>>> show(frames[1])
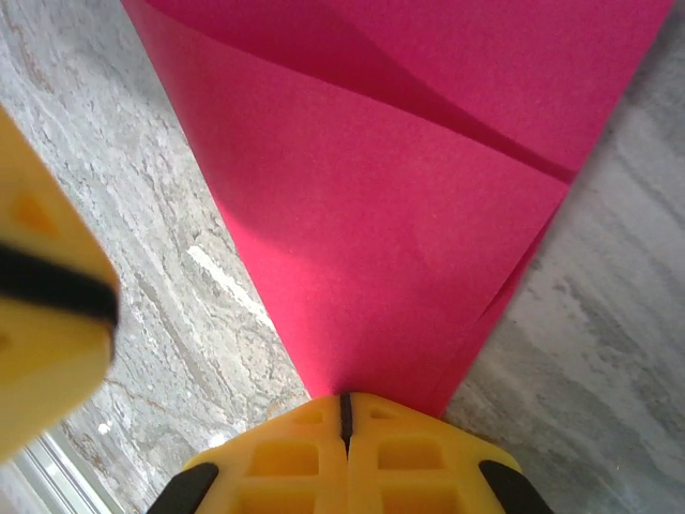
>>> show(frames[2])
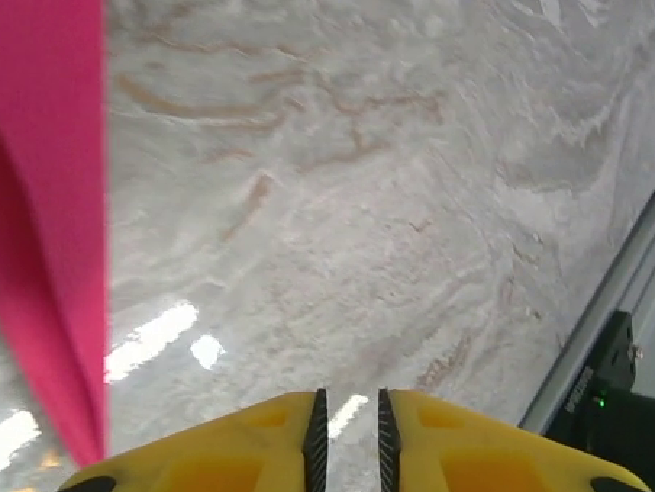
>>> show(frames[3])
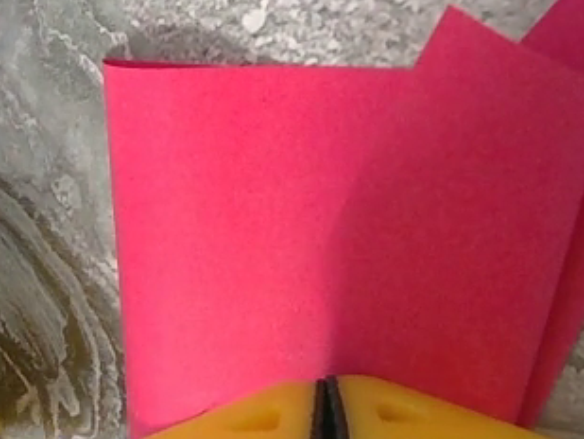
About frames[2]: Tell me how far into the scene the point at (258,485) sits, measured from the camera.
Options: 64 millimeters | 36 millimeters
64 millimeters
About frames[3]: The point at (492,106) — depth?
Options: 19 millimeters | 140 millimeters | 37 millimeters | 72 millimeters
72 millimeters
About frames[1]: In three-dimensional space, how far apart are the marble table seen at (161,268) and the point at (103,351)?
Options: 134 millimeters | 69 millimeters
69 millimeters
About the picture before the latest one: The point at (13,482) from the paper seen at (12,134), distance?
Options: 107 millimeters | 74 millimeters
74 millimeters
